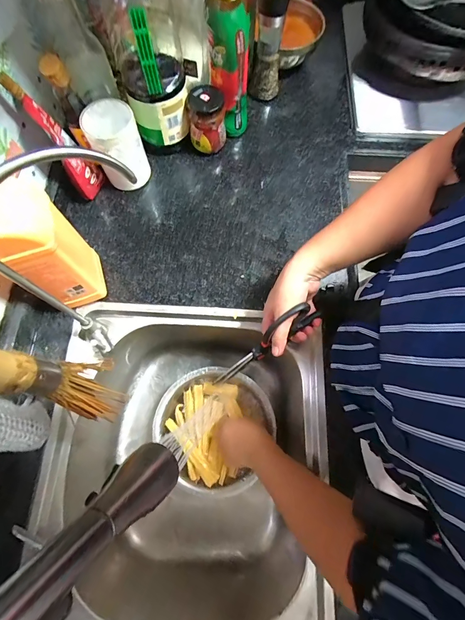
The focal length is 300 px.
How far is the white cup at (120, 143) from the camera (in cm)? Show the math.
Edge pixels: (97, 100), (140, 188)
Physical size: about 17.5 cm
Size in the image = sqrt((140 - 97)^2 + (188 - 100)^2) = 98 px
Depth = focal length * physical size / size in the image = 300 * 17.5 / 98 = 53.6 cm
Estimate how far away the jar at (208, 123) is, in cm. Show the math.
Edge pixels: (203, 84), (210, 155)
Physical size: about 13.4 cm
Size in the image = sqrt((210 - 203)^2 + (155 - 84)^2) = 71 px
Depth = focal length * physical size / size in the image = 300 * 13.4 / 71 = 56.6 cm
